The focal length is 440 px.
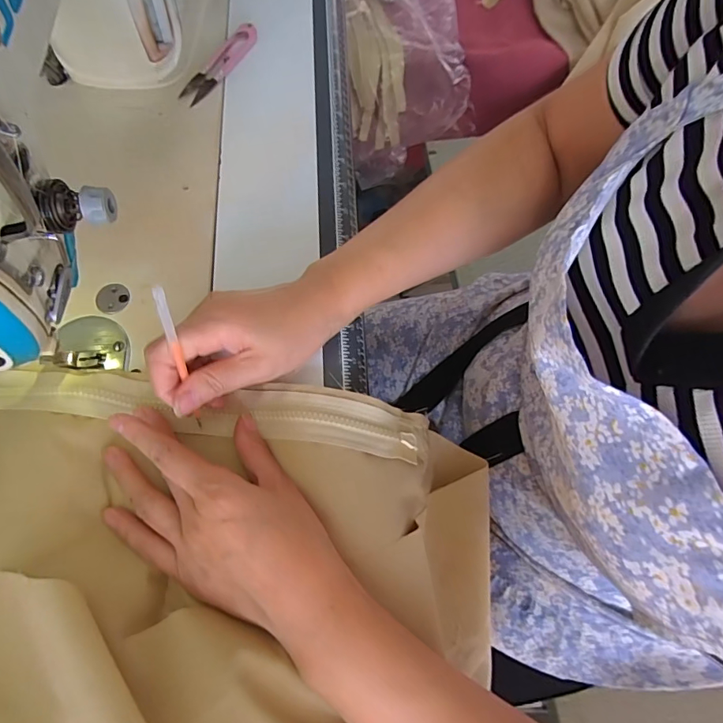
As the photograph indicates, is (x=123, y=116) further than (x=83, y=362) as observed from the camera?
Yes

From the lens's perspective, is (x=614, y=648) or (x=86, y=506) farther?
(x=614, y=648)

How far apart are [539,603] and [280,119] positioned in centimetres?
46.6

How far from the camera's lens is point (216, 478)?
0.751 ft

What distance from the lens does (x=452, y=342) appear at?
1.569ft

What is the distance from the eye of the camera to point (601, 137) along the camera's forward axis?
0.993 feet

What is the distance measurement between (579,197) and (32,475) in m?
0.336

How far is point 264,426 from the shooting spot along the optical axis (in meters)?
0.286

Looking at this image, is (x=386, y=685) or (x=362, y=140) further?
(x=362, y=140)

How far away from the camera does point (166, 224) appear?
341 mm

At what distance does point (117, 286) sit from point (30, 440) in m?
0.127

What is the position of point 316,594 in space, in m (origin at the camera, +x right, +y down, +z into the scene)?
(-0.023, 0.112, 0.212)

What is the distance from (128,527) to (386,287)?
0.217 meters

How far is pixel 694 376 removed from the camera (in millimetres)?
191

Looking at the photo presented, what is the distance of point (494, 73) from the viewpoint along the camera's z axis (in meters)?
0.705

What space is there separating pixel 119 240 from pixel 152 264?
0.033 m

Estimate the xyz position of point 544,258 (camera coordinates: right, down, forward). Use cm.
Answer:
(9.9, -5.7, 25.9)

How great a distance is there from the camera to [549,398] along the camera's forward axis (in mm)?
236

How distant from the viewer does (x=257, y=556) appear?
21.7cm

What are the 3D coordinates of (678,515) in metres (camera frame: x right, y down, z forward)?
(0.122, 0.060, 0.189)

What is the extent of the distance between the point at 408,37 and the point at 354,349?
614 mm

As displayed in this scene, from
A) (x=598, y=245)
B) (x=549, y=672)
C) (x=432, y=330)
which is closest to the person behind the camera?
(x=598, y=245)

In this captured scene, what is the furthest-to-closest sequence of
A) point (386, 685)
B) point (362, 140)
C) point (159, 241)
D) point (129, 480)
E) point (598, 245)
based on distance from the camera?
point (362, 140), point (159, 241), point (129, 480), point (598, 245), point (386, 685)
